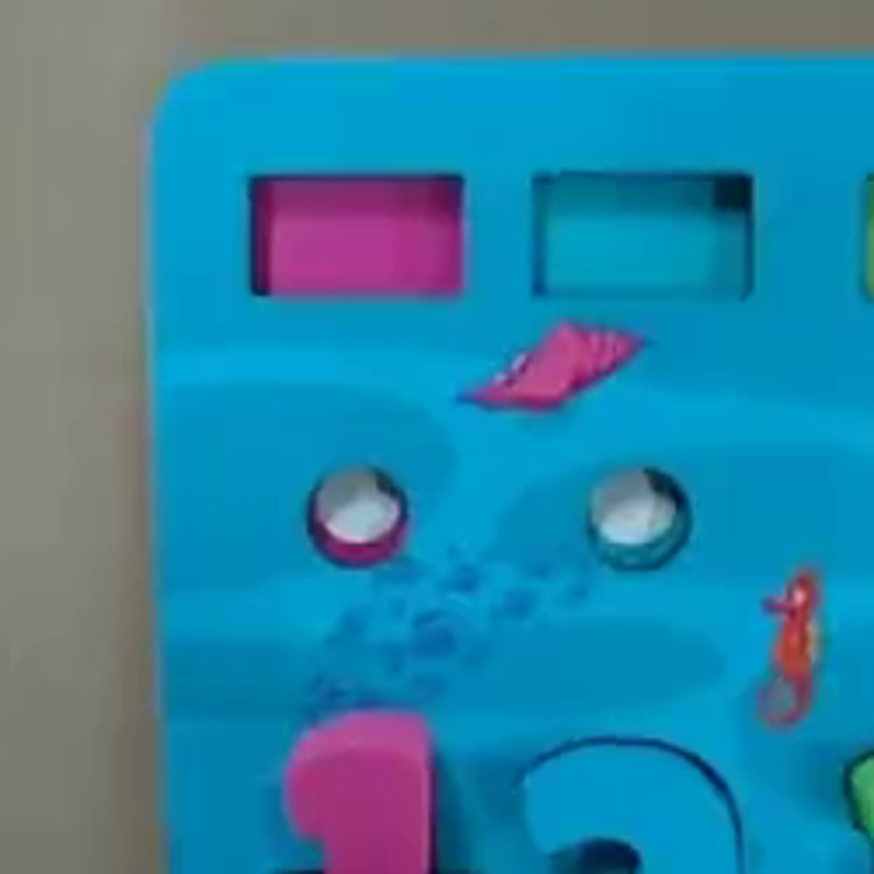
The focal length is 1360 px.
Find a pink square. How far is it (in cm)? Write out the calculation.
Position in the image: (329, 238)
Opposite edges: (252, 236), (461, 236)
Apparent size = 461 - 252 = 209 px
Physical size ~ 2.5 cm
Distance from the camera = focal length * physical size / apparent size = 1360 * 2.5 / 209 = 16.3 cm
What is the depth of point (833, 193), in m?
0.155
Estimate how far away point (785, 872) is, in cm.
16.3
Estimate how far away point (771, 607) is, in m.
0.160
